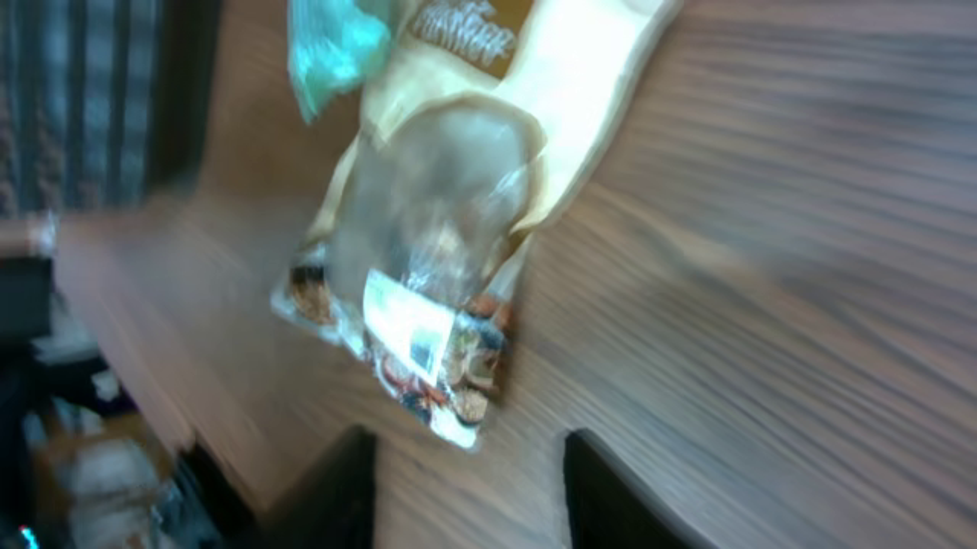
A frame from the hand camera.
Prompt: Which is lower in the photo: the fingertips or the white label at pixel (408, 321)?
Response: The fingertips

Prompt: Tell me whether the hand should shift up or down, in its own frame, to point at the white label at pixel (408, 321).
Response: Down

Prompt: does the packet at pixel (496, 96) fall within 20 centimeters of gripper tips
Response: Yes

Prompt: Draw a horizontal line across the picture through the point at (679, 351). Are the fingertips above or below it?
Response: Below

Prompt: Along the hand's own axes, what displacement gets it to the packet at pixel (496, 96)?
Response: Right by 0.4 centimeters; up by 5.3 centimeters; forward by 13.9 centimeters

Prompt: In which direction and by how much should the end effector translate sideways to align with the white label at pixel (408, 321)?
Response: Left by 3.5 centimeters

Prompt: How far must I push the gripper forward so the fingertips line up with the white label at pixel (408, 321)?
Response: 12.3 centimeters

